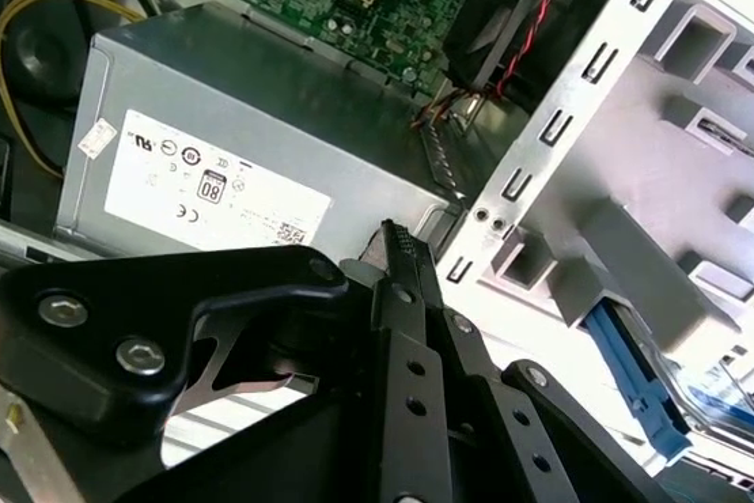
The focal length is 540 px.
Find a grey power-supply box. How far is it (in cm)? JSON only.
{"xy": [222, 136], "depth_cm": 19.0}
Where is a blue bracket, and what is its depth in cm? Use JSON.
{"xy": [645, 394], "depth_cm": 29.3}
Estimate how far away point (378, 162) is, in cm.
19.8
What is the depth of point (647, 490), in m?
0.09
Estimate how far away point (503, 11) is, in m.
0.21
